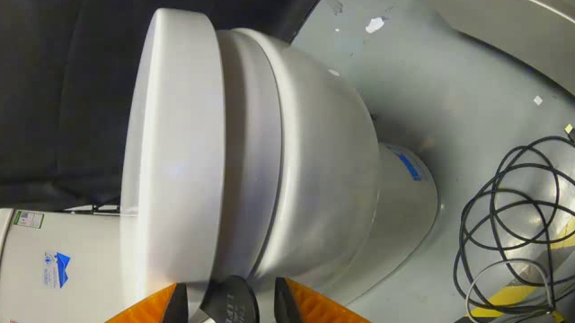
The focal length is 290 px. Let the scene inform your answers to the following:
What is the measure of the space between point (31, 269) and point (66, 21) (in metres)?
0.801

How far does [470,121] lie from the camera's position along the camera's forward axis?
393 millimetres

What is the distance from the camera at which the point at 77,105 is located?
33.77 inches

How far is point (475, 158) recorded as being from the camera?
37.6cm

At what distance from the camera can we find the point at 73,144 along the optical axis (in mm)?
993

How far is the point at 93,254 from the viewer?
0.468 meters

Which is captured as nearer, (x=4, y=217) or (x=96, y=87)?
(x=4, y=217)

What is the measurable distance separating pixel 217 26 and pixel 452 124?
0.803 m

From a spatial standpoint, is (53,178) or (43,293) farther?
(53,178)

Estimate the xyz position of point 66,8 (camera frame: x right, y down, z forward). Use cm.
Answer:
(-61.2, -54.4, 57.0)

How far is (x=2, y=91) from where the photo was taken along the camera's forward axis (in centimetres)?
63.2

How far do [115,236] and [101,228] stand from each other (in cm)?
4.0

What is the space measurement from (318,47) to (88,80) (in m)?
0.766

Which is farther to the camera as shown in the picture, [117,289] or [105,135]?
[105,135]

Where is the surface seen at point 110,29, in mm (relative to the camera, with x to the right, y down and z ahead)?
(-522, -489, 705)

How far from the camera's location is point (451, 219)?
0.382m

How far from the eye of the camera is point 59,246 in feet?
1.435
